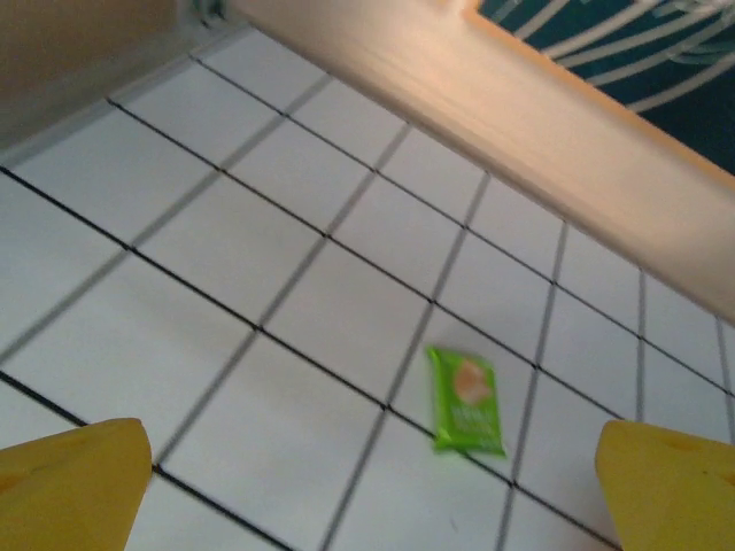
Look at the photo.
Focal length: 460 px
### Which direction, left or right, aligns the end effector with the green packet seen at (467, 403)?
Right for the green packet seen at (467, 403).

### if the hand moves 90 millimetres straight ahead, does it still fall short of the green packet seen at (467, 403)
yes

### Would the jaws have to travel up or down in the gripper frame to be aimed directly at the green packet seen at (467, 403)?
Move down.

